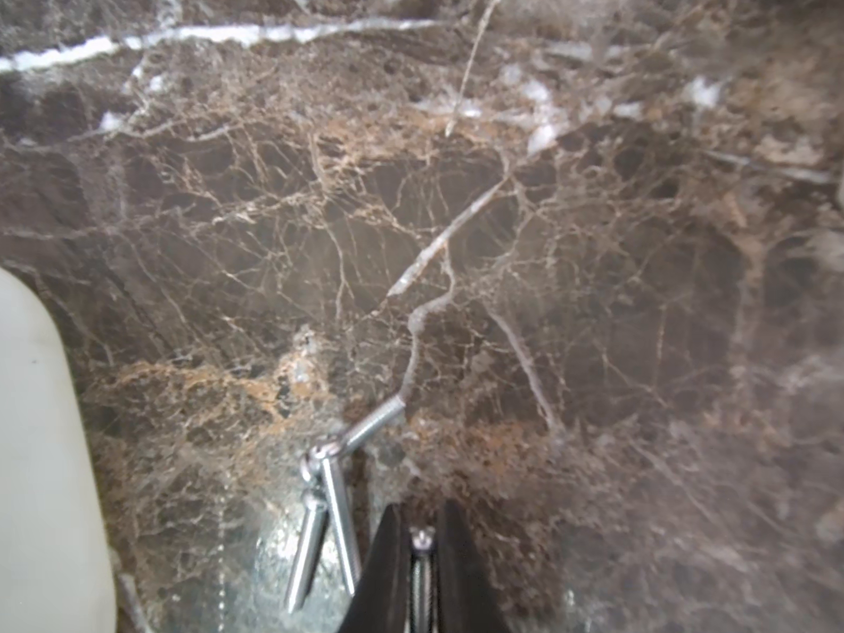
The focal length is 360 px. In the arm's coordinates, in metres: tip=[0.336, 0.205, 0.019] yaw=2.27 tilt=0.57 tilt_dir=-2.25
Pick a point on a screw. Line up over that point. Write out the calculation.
Screw: at (421, 539)
Spot straight below the gripper: (418, 523)
Offset right in the picture ≈ 0.000 m
Offset up in the picture ≈ -0.003 m
Picture right, in the arm's axes = (cos(yaw), sin(yaw)) = (cos(2.27), sin(2.27)) = (-0.644, 0.765)
Picture up, in the arm's axes = (-sin(yaw), cos(yaw)) = (-0.765, -0.644)
Move = offset right × picture right + offset up × picture up = 0.000 × (-0.644, 0.765) + (-0.003) × (-0.765, -0.644) = (0.002, 0.002) m
Target = tip + move = (0.336, 0.205) + (0.002, 0.002) = (0.338, 0.207) m
Distance to move = √(0.002² + 0.002²) = 0.003 m
Lined up to begin with (within 0.02 m)? 0.003 < 0.02, so yes
